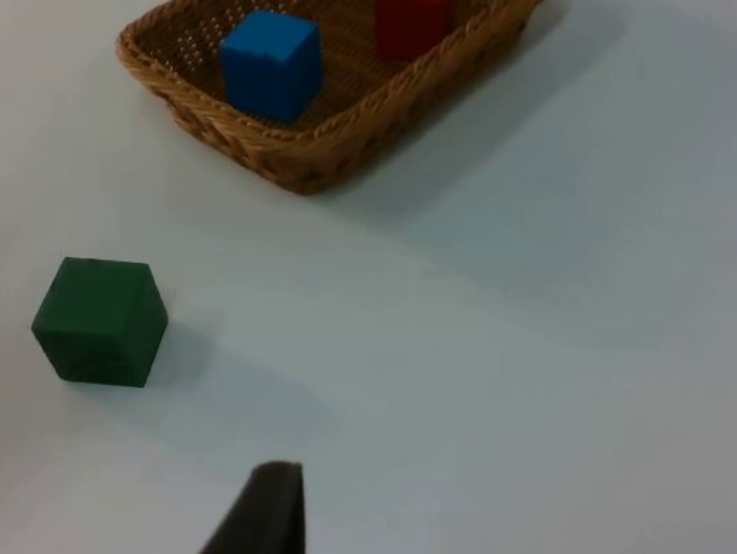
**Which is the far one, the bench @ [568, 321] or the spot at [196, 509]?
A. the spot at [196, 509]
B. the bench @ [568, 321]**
B

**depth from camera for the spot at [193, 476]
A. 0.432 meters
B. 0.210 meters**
A

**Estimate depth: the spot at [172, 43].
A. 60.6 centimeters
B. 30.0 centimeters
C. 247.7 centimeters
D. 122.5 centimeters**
A

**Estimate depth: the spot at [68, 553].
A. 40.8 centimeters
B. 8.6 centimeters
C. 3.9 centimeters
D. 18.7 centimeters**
A

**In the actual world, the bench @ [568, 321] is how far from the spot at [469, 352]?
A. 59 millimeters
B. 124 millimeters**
A

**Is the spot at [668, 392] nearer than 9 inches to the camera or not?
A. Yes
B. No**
B

